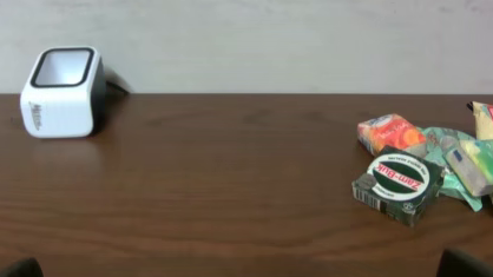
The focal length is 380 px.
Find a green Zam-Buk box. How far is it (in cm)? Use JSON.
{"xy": [398, 186], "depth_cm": 35.7}
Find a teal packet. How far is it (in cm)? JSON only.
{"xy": [453, 189], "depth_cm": 38.4}
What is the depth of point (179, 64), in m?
0.602
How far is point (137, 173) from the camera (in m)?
0.429
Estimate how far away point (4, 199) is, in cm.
39.3
